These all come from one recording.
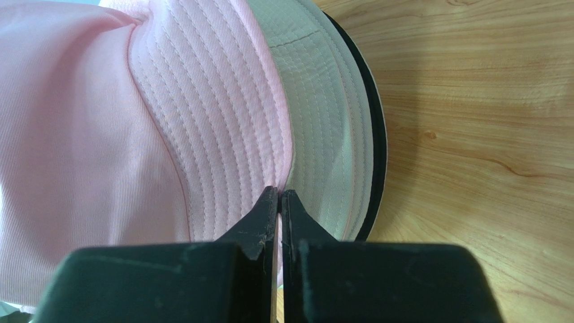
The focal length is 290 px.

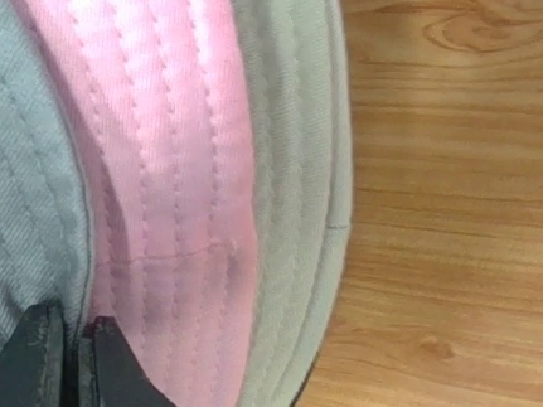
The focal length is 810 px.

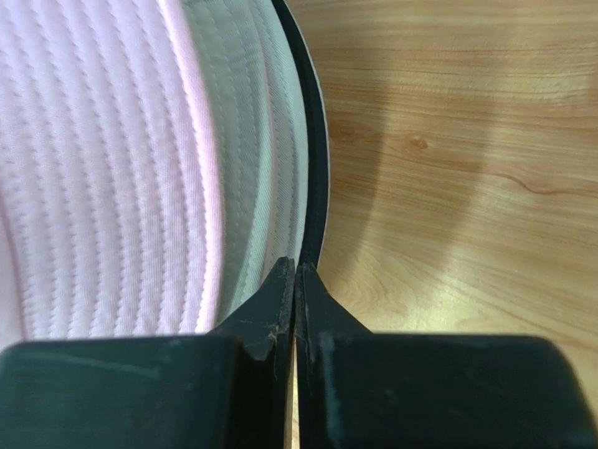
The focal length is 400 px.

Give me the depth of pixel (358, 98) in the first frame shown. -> 16.7 cm
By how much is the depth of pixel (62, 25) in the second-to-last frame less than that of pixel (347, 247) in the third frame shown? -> 11.4 cm
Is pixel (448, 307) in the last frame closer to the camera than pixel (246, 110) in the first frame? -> no
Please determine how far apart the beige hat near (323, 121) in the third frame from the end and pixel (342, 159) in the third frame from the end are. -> 2.4 cm
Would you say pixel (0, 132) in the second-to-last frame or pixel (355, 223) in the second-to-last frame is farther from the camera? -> pixel (355, 223) in the second-to-last frame
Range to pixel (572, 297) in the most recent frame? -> 17.3 cm
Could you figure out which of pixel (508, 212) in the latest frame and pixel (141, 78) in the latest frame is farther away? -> pixel (508, 212) in the latest frame
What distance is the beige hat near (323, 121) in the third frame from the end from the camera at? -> 16.1 cm
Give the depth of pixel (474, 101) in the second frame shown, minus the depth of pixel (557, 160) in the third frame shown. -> 9.1 cm
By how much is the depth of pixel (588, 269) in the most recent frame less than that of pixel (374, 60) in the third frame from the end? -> 9.2 cm
